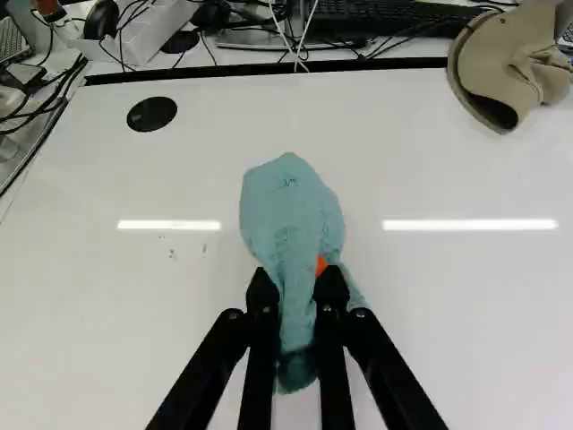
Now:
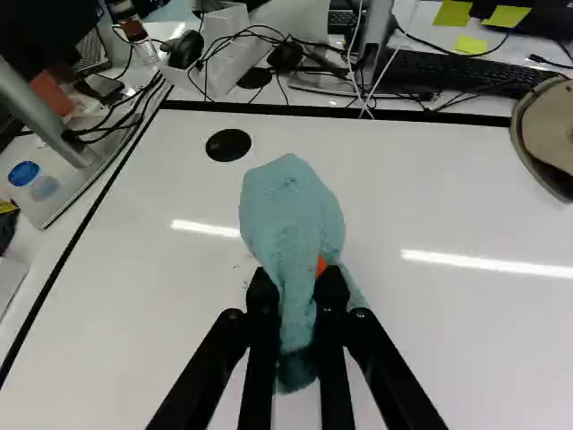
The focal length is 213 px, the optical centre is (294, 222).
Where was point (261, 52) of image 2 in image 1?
[187, 14]
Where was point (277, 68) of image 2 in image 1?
[203, 28]
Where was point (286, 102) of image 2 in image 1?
[214, 63]
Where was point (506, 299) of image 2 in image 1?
[437, 232]
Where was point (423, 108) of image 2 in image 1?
[357, 56]
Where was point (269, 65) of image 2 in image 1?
[194, 27]
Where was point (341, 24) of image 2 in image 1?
out of view
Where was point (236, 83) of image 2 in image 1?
[160, 49]
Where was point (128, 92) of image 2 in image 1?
[50, 77]
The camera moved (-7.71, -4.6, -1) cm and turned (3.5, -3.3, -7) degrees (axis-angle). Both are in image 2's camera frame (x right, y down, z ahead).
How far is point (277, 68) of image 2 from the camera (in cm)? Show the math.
Same point in image 1: (203, 28)
Lens distortion: small
Without the rotation = (203, 28) rotated by (-3.5, 3.3, 7) degrees = (243, 46)
Disparity in x = 243 − 277 = -34 px
Pixels from centre = 243 − 294 = -51 px
Depth = (focal length × move right − pixels from centre × move ahead) / disparity = (213 × (-7.71) − (-51) × (-1)) / (-34) = (-1642.23 − 51) / (-34) = -1693.23 / (-34) = 49.8 cm
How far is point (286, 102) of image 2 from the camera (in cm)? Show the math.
Same point in image 1: (214, 63)
Lens distortion: small
Without the rotation = (214, 63) rotated by (-3.5, 3.3, 7) degrees = (249, 78)
Disparity in x = 249 − 286 = -37 px
Pixels from centre = 249 − 294 = -45 px
Depth = (focal length × move right − pixels from centre × move ahead) / disparity = (213 × (-7.71) − (-45) × (-1)) / (-37) = (-1642.23 − 45) / (-37) = -1687.23 / (-37) = 45.6 cm
